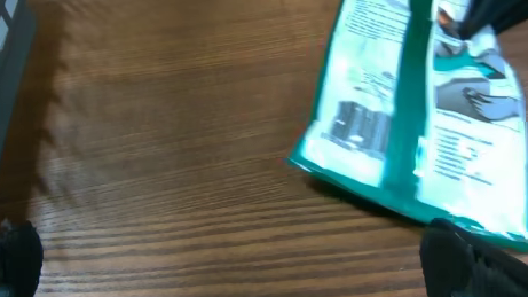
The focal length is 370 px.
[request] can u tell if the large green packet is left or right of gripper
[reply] right
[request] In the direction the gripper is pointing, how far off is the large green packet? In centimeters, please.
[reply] 13 cm
